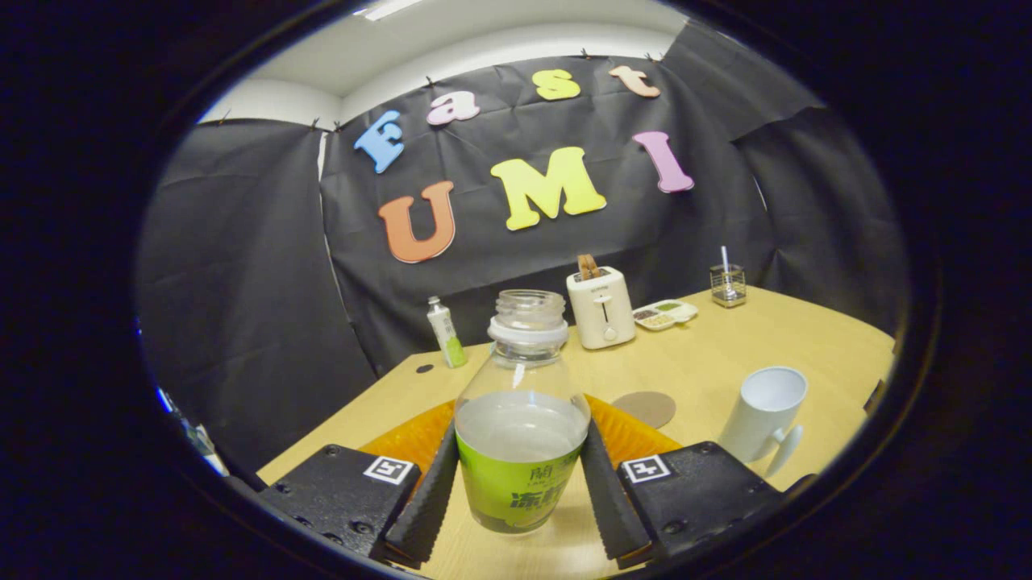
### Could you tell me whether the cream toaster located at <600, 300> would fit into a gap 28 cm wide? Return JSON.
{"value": true}

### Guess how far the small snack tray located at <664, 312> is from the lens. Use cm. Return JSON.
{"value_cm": 62.1}

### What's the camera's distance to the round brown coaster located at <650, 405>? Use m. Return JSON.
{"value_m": 0.292}

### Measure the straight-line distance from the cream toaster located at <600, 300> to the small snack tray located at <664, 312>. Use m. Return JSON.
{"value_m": 0.248}

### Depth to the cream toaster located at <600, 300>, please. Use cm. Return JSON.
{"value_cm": 51.5}

